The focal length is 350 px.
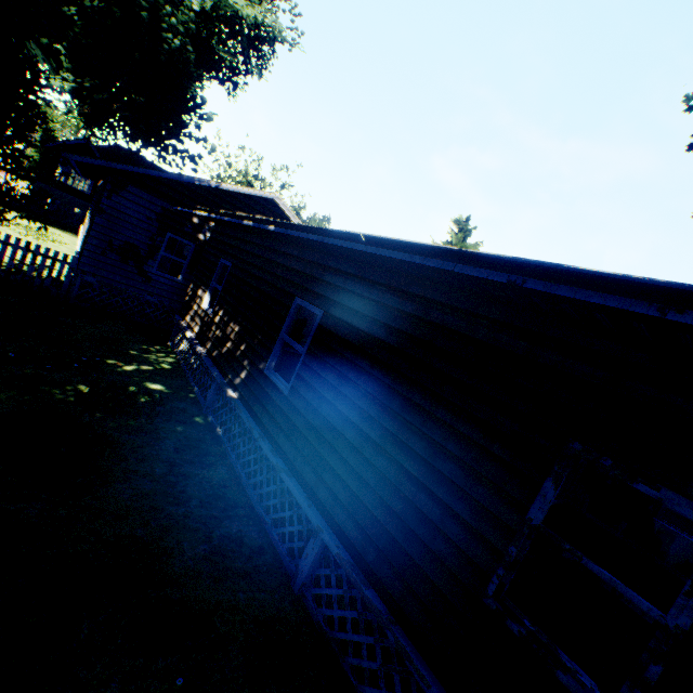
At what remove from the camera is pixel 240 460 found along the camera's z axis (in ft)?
22.2

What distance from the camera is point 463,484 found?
134 inches

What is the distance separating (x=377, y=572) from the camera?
3848 mm

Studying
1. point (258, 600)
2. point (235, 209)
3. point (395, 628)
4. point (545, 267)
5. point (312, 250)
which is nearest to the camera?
point (545, 267)

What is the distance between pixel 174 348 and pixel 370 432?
9.69m

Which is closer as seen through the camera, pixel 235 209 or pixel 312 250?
pixel 312 250

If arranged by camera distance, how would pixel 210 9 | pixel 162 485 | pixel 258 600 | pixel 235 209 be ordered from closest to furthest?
1. pixel 258 600
2. pixel 162 485
3. pixel 235 209
4. pixel 210 9

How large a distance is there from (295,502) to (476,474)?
10.0 feet

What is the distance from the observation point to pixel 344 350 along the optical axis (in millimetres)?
5207

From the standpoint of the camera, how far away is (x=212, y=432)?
306 inches

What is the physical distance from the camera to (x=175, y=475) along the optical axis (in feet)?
19.3

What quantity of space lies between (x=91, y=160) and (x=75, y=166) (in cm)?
525

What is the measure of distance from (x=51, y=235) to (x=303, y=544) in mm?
28141

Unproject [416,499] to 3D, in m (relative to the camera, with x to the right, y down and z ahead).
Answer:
(0.75, 1.65, 3.73)

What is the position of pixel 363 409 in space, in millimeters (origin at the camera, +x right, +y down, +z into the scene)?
(224, 846, 4625)

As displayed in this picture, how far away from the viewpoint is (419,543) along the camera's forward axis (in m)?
3.58

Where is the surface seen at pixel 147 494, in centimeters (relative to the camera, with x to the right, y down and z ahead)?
(-299, 223, 522)

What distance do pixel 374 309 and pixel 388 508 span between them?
8.50 feet

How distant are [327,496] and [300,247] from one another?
4711 millimetres

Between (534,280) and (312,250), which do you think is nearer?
(534,280)

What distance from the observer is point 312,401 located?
17.9 feet

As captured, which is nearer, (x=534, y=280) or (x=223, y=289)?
(x=534, y=280)

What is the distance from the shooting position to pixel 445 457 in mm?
3605
